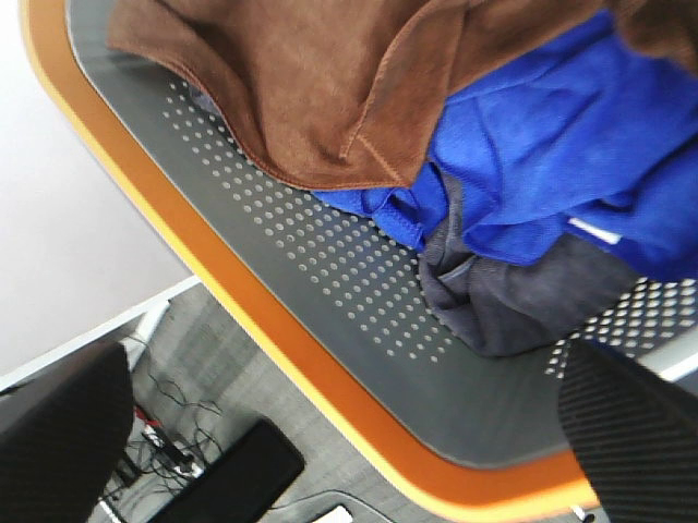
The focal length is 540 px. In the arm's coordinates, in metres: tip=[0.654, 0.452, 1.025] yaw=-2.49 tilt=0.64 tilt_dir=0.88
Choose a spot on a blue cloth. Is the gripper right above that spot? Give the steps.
Blue cloth: pixel (545, 153)
Going straight down, the gripper lands at: (587, 146)
Offset right in the image ≈ -0.018 m
Offset up in the image ≈ -0.007 m
Image right, in the arm's axes = (cos(yaw), sin(yaw)) = (cos(-2.49), sin(-2.49)) = (-0.795, -0.606)
Image up, in the arm's axes = (-sin(yaw), cos(yaw)) = (0.606, -0.795)
Move = offset right * image right + offset up * image up = -0.018 * (-0.795, -0.606) + (-0.007) * (0.606, -0.795) = (0.010, 0.016) m
New position = tip + move = (0.654, 0.452) + (0.010, 0.016) = (0.664, 0.468) m
Distance to move = sqrt(0.010^2 + 0.016^2) = 0.019 m
Lined up (within 0.02 m)? 0.019 < 0.02, so yes
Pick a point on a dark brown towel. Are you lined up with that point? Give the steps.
Dark brown towel: pixel (328, 88)
Going straight down, the gripper lands at: (587, 146)
Offset right in the image ≈ -0.139 m
Offset up in the image ≈ 0.012 m
Image right, in the arm's axes = (cos(yaw), sin(yaw)) = (cos(-2.49), sin(-2.49)) = (-0.795, -0.606)
Image up, in the arm's axes = (-sin(yaw), cos(yaw)) = (0.606, -0.795)
Move = offset right * image right + offset up * image up = -0.139 * (-0.795, -0.606) + 0.012 * (0.606, -0.795) = (0.118, 0.075) m
New position = tip + move = (0.654, 0.452) + (0.118, 0.075) = (0.772, 0.527) m
Distance to move = sqrt(0.118^2 + 0.075^2) = 0.140 m
Lined up (within 0.02 m)? 0.140 >= 0.02, so no
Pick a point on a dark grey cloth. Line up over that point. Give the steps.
Dark grey cloth: pixel (513, 306)
Going straight down, the gripper lands at: (587, 146)
Offset right in the image ≈ -0.017 m
Offset up in the image ≈ -0.104 m
Image right, in the arm's axes = (cos(yaw), sin(yaw)) = (cos(-2.49), sin(-2.49)) = (-0.795, -0.606)
Image up, in the arm's axes = (-sin(yaw), cos(yaw)) = (0.606, -0.795)
Move = offset right * image right + offset up * image up = -0.017 * (-0.795, -0.606) + (-0.104) * (0.606, -0.795) = (-0.050, 0.093) m
New position = tip + move = (0.654, 0.452) + (-0.050, 0.093) = (0.604, 0.545) m
Distance to move = sqrt((-0.050)^2 + 0.093^2) = 0.106 m
Lined up before the move (within 0.02 m)? 0.106 >= 0.02, so no
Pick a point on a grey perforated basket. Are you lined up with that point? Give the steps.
Grey perforated basket: pixel (328, 274)
Going straight down, the gripper lands at: (587, 146)
Offset right in the image ≈ -0.115 m
Offset up in the image ≈ -0.091 m
Image right, in the arm's axes = (cos(yaw), sin(yaw)) = (cos(-2.49), sin(-2.49)) = (-0.795, -0.606)
Image up, in the arm's axes = (-sin(yaw), cos(yaw)) = (0.606, -0.795)
Move = offset right * image right + offset up * image up = -0.115 * (-0.795, -0.606) + (-0.091) * (0.606, -0.795) = (0.036, 0.142) m
New position = tip + move = (0.654, 0.452) + (0.036, 0.142) = (0.690, 0.594) m
Distance to move = sqrt(0.036^2 + 0.142^2) = 0.146 m
Lined up (within 0.02 m)? 0.146 >= 0.02, so no
